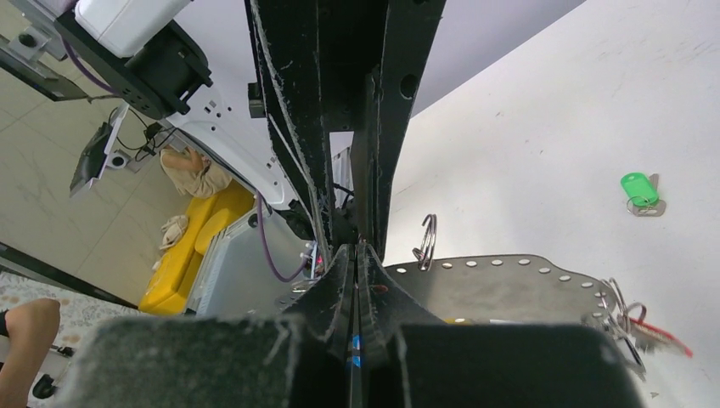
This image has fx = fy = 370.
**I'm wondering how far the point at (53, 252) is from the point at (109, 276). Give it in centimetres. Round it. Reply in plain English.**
The distance from the point at (109, 276) to the point at (53, 252) is 35 cm.

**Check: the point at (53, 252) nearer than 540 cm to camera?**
yes

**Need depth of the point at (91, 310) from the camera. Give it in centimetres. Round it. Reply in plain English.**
The point at (91, 310) has a depth from the camera of 225 cm.

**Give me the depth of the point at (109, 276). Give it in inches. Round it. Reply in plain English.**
The range from the camera to the point at (109, 276) is 97 in.

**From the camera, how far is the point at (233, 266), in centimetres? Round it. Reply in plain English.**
In camera coordinates, the point at (233, 266) has a depth of 90 cm.

